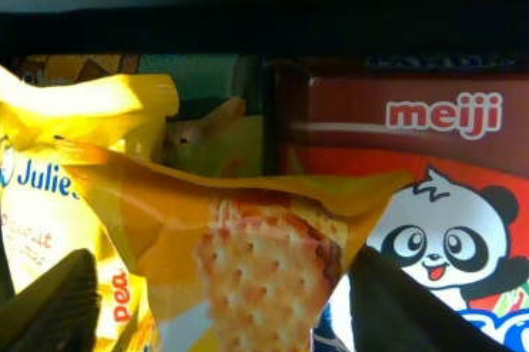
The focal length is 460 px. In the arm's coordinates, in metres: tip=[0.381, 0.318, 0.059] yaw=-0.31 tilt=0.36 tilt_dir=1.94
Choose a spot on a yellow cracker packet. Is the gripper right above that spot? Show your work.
Yellow cracker packet: at (241, 245)
Going straight down, the gripper lands at: (215, 284)
Error right in the image ≈ 0.008 m
Error up in the image ≈ 0.014 m
Image right, in the arm's axes = (cos(yaw), sin(yaw)) = (cos(-0.31), sin(-0.31)) = (0.952, -0.305)
Image up, in the arm's axes = (-sin(yaw), cos(yaw)) = (0.305, 0.952)
Move = error right × image right + error up × image up = 0.008 × (0.952, -0.305) + 0.014 × (0.305, 0.952) = (0.012, 0.011) m
Goal = tip + move = (0.381, 0.318) + (0.012, 0.011) = (0.393, 0.329) m
Length of the move = √(0.012² + 0.011²) = 0.016 m
Lined up (within 0.02 m)? 0.016 < 0.02, so yes
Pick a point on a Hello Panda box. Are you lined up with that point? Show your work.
Hello Panda box: at (472, 118)
Going straight down, the gripper lands at: (215, 284)
Error right in the image ≈ 0.051 m
Error up in the image ≈ 0.033 m
Image right, in the arm's axes = (cos(yaw), sin(yaw)) = (cos(-0.31), sin(-0.31)) = (0.952, -0.305)
Image up, in the arm's axes = (-sin(yaw), cos(yaw)) = (0.305, 0.952)
Move = error right × image right + error up × image up = 0.051 × (0.952, -0.305) + 0.033 × (0.305, 0.952) = (0.059, 0.016) m
Goal = tip + move = (0.381, 0.318) + (0.059, 0.016) = (0.440, 0.334) m
Length of the move = √(0.059² + 0.016²) = 0.061 m
Lined up (within 0.02 m)? 0.061 ≥ 0.02, so no
